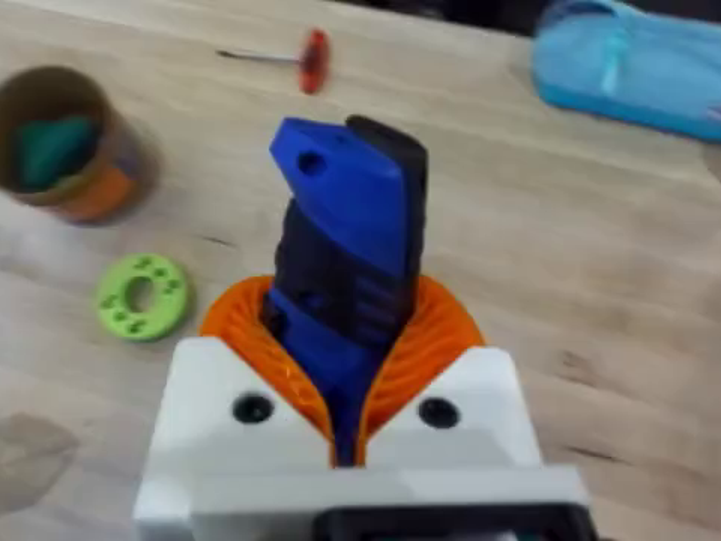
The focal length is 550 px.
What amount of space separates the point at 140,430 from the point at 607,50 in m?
0.579

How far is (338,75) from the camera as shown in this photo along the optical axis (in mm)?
621

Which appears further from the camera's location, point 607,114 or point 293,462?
point 607,114

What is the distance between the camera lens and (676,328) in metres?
0.542

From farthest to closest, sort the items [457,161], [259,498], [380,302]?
[457,161] → [380,302] → [259,498]

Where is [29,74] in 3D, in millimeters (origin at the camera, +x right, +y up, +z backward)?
(-325, 193, -519)

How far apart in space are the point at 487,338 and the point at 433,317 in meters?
0.391

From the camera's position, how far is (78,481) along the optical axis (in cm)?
50.4

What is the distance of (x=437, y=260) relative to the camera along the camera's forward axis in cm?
56.2

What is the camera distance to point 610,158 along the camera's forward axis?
0.591 m

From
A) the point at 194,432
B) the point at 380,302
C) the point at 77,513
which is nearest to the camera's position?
the point at 194,432

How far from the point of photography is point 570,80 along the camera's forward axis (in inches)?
22.61

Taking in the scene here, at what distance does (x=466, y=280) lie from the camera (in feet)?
1.823

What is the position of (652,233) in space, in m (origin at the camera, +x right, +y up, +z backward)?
(0.292, 0.037, -0.568)

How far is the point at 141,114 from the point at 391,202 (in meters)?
0.545

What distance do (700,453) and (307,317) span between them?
49.2cm

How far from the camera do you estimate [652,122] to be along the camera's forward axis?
1.939 ft

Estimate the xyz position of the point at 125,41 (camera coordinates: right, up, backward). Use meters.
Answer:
(-0.282, 0.275, -0.640)

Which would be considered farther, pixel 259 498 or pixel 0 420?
pixel 0 420

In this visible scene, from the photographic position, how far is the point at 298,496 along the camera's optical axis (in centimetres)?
9.8

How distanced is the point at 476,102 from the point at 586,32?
0.124m

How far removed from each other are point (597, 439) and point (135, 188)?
517mm

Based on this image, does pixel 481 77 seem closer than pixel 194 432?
No
